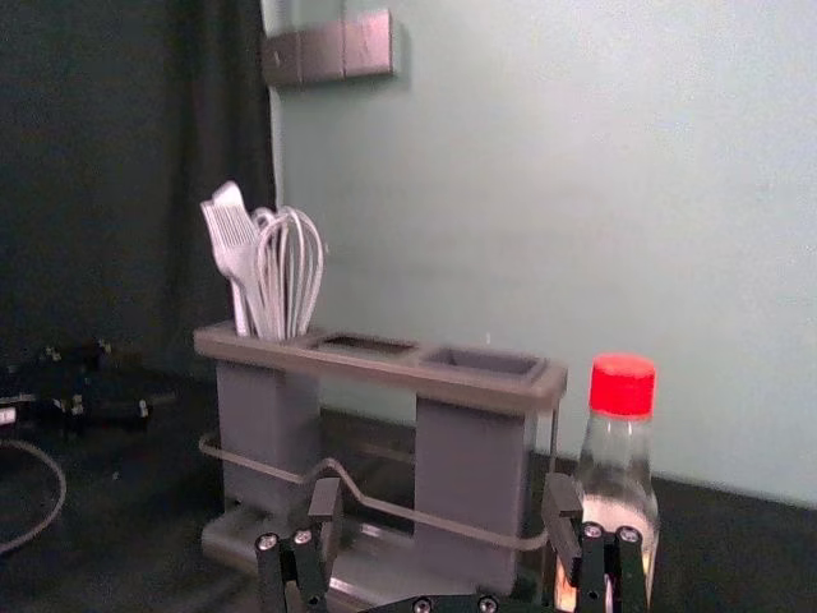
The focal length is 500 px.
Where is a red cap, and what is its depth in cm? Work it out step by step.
Position in the image: (622, 382)
Edges: (592, 383), (654, 388)
Size in the image = sqrt((654 - 592)**2 + (388 - 383)**2) = 62 px
Actual size ~ 2.8 cm
Depth = focal length * actual size / size in the image = 500 * 2.8 / 62 = 22.6 cm
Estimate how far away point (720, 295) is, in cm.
69.1
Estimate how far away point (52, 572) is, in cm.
33.7
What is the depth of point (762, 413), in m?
0.693
